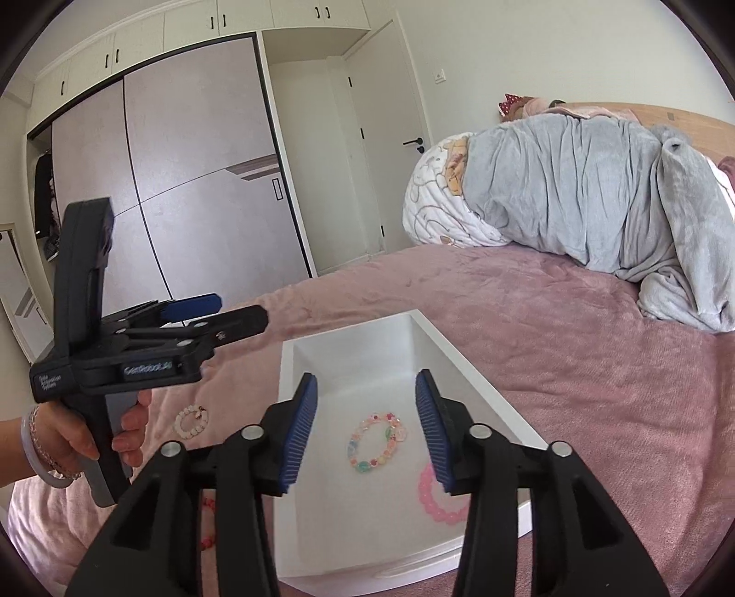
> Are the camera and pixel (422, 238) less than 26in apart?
No.
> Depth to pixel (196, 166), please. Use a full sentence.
The estimated depth of pixel (196, 166) from the camera is 51.1in.
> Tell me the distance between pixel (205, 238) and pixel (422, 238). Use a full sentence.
Taking depth into account, pixel (205, 238) and pixel (422, 238) are 50.7in apart.
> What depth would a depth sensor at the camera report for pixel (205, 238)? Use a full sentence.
The distance from the camera to pixel (205, 238) comes out to 57.2in.
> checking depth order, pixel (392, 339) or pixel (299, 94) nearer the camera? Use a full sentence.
Comparing pixel (392, 339) and pixel (299, 94), the smaller distance from the camera belongs to pixel (392, 339).
